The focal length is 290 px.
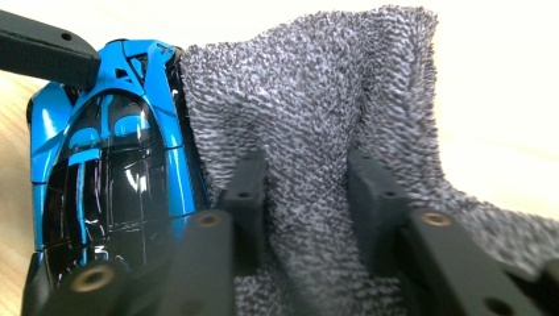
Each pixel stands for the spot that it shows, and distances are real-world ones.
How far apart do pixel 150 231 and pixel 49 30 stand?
0.08 metres

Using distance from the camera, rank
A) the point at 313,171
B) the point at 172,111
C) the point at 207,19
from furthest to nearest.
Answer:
the point at 207,19, the point at 172,111, the point at 313,171

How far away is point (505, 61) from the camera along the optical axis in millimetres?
121

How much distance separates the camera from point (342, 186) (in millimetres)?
84

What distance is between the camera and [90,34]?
0.15 metres

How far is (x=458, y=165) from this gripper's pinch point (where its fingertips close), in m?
0.06

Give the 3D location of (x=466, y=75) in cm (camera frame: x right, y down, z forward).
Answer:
(8.0, -3.5, 12.1)

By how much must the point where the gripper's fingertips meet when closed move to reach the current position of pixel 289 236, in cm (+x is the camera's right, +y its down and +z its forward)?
(-0.6, 1.4, -3.0)

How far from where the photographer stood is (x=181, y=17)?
148mm

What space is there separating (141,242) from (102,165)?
0.097 feet

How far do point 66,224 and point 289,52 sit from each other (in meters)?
0.09

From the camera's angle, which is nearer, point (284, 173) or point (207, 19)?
point (284, 173)

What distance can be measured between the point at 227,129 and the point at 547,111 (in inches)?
4.97

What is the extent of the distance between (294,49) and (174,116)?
50 millimetres

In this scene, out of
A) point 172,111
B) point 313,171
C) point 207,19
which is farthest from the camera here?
point 207,19

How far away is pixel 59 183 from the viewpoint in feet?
0.31

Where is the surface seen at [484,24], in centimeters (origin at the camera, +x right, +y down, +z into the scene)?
(9.2, -6.0, 12.6)

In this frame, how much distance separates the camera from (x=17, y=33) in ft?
0.30

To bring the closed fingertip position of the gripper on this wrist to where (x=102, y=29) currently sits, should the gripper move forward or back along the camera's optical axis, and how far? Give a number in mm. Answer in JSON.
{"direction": "forward", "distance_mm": 40}

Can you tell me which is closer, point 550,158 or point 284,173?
point 284,173

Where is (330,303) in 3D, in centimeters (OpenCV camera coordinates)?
(1.4, 4.0, 7.8)

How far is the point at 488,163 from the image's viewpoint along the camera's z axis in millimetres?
111

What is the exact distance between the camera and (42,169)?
106mm

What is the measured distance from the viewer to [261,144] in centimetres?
8.7

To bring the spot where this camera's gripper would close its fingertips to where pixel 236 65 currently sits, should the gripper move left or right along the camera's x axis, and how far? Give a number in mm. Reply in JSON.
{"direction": "left", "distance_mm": 22}

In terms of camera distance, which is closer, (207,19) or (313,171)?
(313,171)
